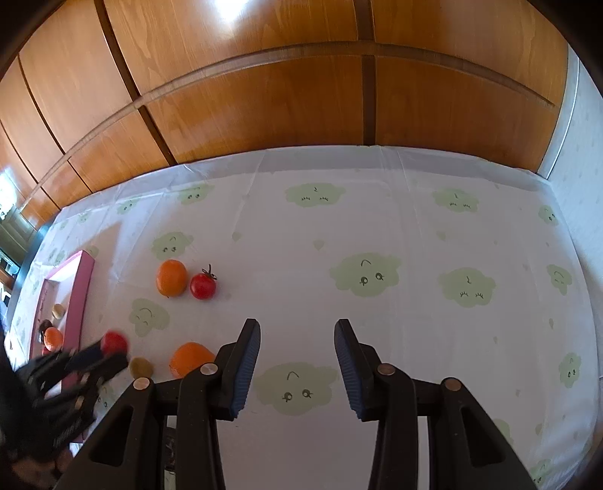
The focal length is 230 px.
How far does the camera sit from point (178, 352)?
15.9 cm

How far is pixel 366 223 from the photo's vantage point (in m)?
0.238

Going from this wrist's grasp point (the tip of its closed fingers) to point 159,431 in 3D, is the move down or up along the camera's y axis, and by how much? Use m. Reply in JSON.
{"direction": "down", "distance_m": 0.021}

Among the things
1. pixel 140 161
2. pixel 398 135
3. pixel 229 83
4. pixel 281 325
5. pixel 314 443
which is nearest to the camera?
pixel 314 443

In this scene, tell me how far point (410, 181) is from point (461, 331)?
0.637 ft

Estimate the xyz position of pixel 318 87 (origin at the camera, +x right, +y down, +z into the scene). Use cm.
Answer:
(3.1, -25.1, 26.0)

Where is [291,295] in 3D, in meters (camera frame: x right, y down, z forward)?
(-0.005, 0.029, 0.209)

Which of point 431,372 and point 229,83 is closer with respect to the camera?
point 431,372

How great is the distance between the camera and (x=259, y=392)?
16.6 cm

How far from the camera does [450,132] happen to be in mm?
267

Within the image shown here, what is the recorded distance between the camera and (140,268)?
0.259 metres

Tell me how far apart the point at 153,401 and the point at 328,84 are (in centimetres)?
37.1

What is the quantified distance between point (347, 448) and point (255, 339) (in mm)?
121

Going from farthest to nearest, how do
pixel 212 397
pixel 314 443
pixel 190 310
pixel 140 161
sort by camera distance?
pixel 140 161 > pixel 190 310 > pixel 314 443 > pixel 212 397

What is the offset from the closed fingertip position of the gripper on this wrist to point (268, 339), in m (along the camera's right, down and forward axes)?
(-0.025, 0.029, 0.061)

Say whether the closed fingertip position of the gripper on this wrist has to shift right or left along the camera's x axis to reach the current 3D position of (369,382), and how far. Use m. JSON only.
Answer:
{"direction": "right", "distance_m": 0.025}

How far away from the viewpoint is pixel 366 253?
21.9 cm

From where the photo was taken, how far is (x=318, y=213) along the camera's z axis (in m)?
0.255

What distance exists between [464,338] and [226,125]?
0.436 m

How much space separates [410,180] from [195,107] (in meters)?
0.356

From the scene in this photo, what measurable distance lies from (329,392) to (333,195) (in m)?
0.212

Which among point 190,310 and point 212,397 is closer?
point 212,397

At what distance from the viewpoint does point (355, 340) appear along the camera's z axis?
0.318 ft

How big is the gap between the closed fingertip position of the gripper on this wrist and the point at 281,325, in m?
0.070

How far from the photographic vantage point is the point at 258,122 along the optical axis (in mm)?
321

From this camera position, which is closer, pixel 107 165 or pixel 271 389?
pixel 271 389

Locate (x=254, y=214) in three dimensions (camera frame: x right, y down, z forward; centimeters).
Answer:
(-5.0, -5.9, 27.0)
